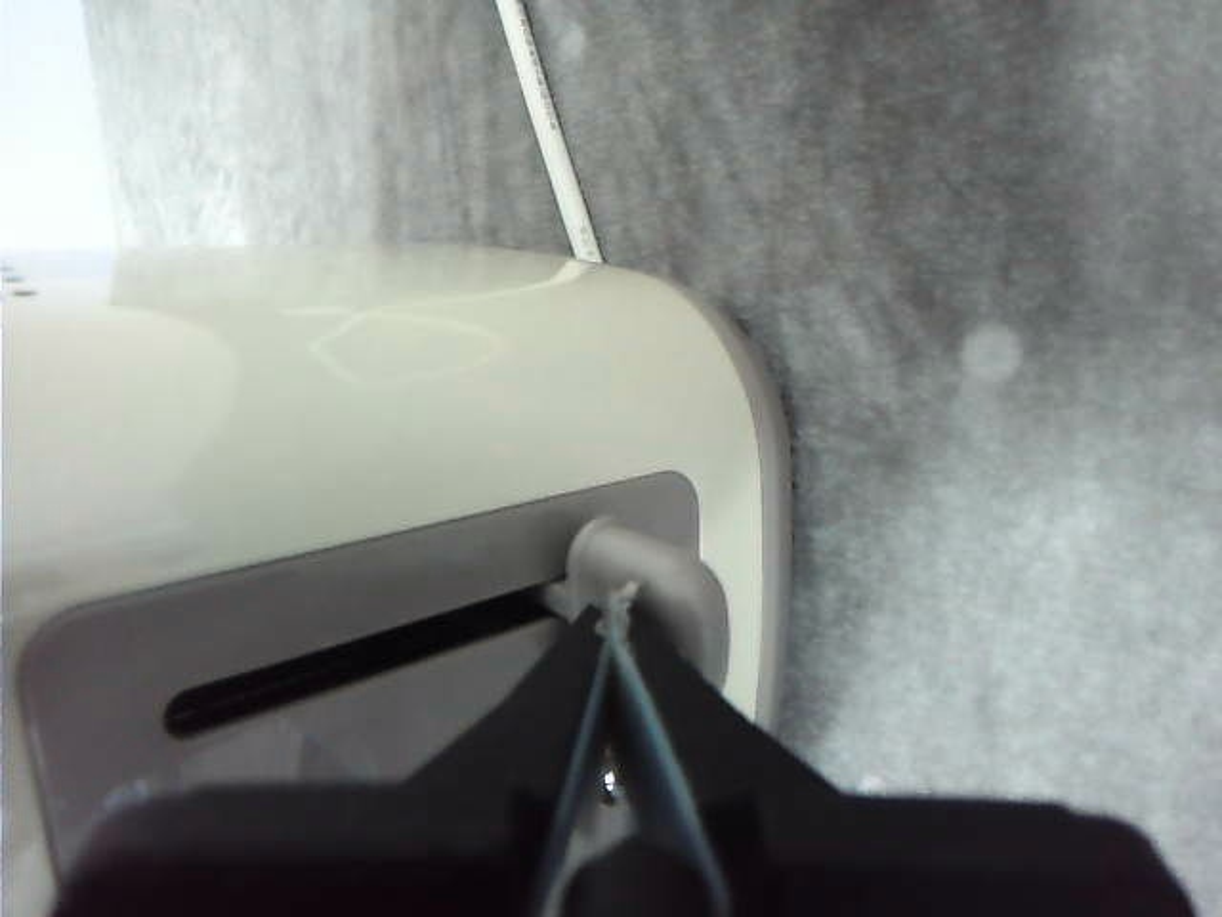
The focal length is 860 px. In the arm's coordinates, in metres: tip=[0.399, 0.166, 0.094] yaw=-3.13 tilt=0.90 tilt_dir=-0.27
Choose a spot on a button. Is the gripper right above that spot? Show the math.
Button: pixel (648, 583)
Spot straight below the gripper: (722, 634)
Gap right in the image ≈ -0.007 m
Gap up in the image ≈ 0.008 m
Image right, in the arm's axes = (cos(yaw), sin(yaw)) = (cos(-3.13), sin(-3.13)) = (-1.000, -0.012)
Image up, in the arm's axes = (-sin(yaw), cos(yaw)) = (0.012, -1.000)
Move = gap right * image right + gap up * image up = -0.007 * (-1.000, -0.012) + 0.008 * (0.012, -1.000) = (0.007, -0.008) m
New position = tip + move = (0.399, 0.166) + (0.007, -0.008) = (0.406, 0.158) m
Distance to move = sqrt(0.007^2 + (-0.008)^2) = 0.011 m
Lined up (within 0.02 m)? 0.011 < 0.02, so yes
